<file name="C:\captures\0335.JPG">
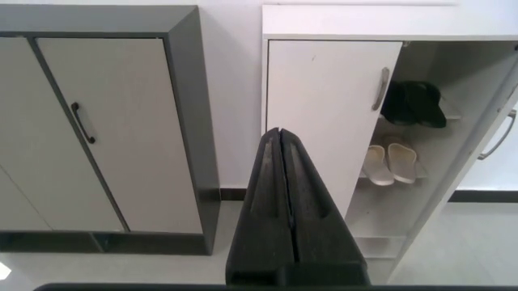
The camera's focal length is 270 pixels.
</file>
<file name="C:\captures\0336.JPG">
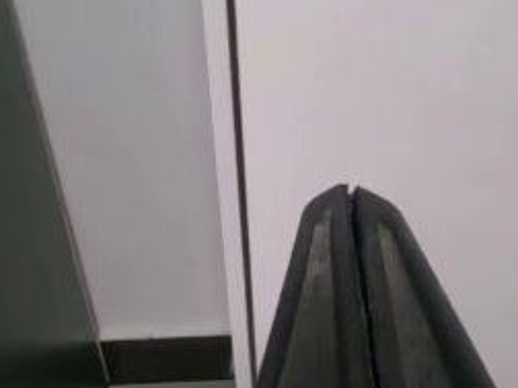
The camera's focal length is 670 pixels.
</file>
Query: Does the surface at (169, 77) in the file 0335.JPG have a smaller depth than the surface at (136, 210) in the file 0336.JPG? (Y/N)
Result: Y
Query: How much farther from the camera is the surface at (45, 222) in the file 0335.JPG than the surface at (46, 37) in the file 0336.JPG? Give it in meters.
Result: 0.274m
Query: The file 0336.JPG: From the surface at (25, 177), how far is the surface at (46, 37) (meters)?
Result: 0.120m
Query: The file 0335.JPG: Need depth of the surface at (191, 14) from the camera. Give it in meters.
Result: 0.662m
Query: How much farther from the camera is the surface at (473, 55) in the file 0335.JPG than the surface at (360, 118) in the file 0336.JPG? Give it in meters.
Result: 0.333m
